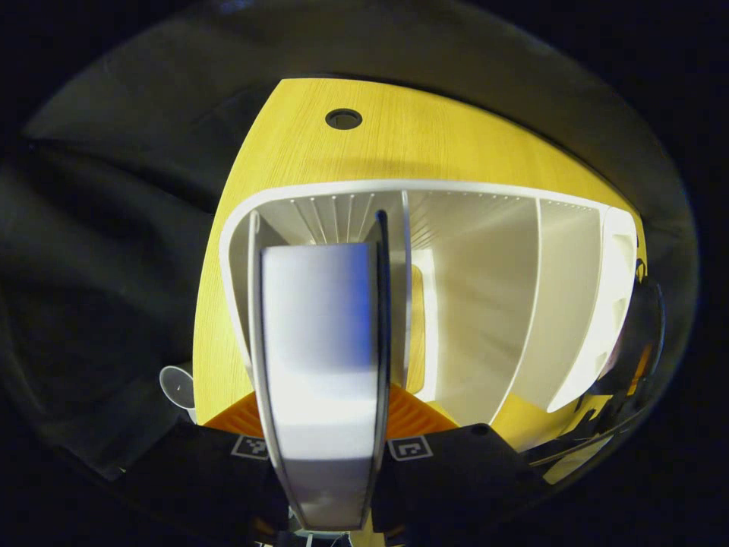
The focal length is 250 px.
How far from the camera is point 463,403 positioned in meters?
0.202

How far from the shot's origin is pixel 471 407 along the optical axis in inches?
7.20

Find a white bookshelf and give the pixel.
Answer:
[575,304]

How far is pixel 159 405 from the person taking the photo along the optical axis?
572mm

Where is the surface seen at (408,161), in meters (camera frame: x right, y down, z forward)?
(0.064, -0.173, 0.296)

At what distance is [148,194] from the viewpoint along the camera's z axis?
1.063 feet

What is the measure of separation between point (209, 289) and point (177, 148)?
327mm

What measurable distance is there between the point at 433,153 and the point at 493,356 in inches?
11.76

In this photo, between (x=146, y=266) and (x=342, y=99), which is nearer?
(x=342, y=99)

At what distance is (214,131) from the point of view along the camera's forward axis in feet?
1.018

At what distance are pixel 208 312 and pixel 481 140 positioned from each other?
19.71 inches

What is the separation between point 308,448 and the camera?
0.218 ft

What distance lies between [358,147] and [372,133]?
37 mm

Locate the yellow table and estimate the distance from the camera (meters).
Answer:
[393, 144], 0.296 meters

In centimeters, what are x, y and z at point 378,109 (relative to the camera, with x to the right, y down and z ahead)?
(3.2, -28.9, 29.6)

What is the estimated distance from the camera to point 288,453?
0.064 m

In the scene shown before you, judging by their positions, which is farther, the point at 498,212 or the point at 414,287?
the point at 414,287

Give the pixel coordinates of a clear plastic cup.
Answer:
(177,384)

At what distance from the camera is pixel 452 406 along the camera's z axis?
0.227 meters

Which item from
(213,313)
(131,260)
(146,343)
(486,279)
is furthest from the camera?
(146,343)

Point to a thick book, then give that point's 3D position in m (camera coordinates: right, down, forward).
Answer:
(317, 334), at (-0.014, 0.021, 0.071)
